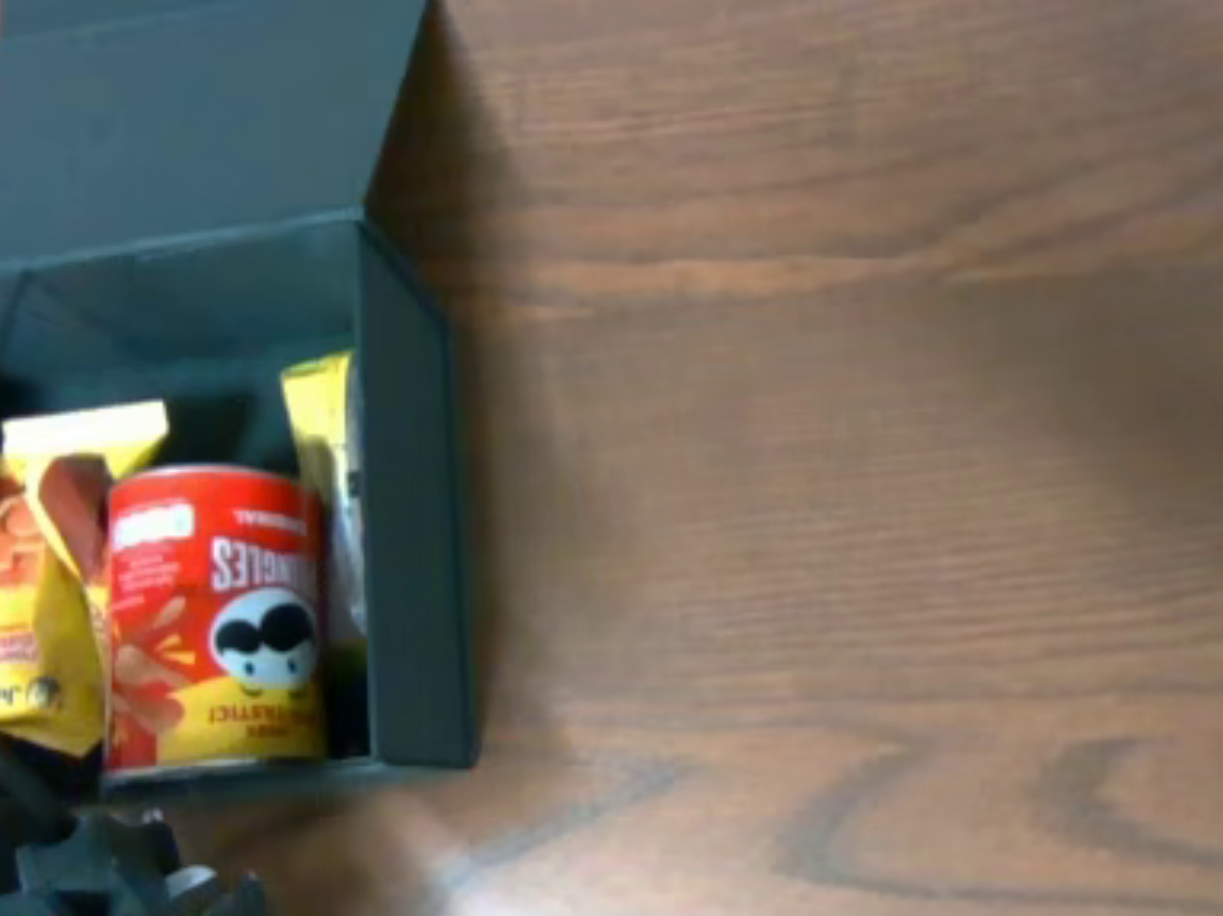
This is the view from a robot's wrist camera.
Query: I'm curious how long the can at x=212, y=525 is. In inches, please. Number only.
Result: 3.8
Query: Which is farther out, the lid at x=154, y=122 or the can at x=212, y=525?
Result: lid
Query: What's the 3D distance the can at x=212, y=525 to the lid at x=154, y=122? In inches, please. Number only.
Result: 6.6
